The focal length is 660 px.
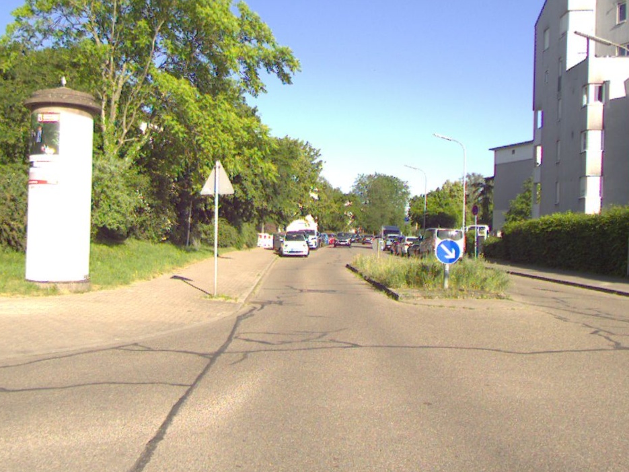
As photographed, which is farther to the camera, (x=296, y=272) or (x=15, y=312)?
(x=296, y=272)

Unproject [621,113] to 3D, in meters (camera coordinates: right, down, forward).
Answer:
(18.18, -7.13, 43.12)

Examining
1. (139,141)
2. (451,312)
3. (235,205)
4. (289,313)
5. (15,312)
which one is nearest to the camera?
(15,312)

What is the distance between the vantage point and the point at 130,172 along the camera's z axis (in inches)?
1066

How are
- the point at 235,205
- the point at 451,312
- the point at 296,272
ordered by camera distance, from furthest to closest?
the point at 235,205 > the point at 296,272 > the point at 451,312

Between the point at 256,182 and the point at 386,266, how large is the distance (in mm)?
33481

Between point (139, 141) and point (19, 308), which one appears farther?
point (139, 141)

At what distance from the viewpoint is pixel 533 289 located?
60.3 feet

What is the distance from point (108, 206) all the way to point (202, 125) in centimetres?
471

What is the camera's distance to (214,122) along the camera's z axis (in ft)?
82.7

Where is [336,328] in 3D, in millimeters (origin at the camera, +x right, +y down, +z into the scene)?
(286, 1336, 10156)

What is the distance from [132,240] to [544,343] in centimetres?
1928

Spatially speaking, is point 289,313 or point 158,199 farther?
point 158,199

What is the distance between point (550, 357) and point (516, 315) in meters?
3.89

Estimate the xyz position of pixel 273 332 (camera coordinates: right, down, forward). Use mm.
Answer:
(-619, 1330, 9573)

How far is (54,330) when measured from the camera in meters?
8.91

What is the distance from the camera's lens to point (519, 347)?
9.10 meters

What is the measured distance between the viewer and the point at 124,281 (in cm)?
1434

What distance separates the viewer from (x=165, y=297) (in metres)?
12.9

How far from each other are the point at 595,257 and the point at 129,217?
19.4 metres

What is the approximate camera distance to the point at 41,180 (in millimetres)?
13099

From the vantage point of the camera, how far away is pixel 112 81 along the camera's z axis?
27539mm

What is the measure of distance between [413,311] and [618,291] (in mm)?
9165
